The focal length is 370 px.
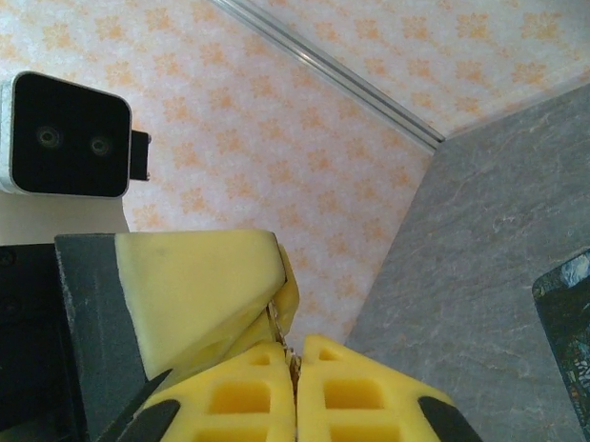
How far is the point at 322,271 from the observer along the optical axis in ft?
2.641

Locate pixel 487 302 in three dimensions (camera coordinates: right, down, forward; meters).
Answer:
(0.249, 0.105, 0.478)

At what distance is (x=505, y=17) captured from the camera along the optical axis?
20.86 inches

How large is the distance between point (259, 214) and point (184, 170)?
6.88 inches

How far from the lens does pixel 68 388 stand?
0.375ft

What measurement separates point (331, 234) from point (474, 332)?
0.391 metres

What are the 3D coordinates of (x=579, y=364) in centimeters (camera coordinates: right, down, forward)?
(20.9, 10.6, 27.2)

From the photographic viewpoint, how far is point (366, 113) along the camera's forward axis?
852 millimetres

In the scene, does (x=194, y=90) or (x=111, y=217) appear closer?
(x=111, y=217)

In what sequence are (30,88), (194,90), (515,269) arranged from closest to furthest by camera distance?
(30,88), (515,269), (194,90)

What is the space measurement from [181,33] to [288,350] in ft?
2.702

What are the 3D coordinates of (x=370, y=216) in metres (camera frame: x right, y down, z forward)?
(0.170, -0.010, 0.842)

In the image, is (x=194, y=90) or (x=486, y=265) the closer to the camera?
(x=486, y=265)

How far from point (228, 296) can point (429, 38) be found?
68.6cm

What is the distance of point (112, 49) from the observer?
723 millimetres

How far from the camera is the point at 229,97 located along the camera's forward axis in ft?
2.543

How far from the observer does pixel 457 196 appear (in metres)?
0.666

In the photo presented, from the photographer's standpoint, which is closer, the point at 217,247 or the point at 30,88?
the point at 217,247

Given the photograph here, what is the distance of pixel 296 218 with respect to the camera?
798 millimetres

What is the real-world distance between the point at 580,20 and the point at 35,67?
88.5 cm

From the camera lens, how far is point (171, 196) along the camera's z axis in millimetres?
735

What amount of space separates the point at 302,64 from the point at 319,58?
0.130 feet

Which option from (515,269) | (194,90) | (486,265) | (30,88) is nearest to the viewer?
(30,88)
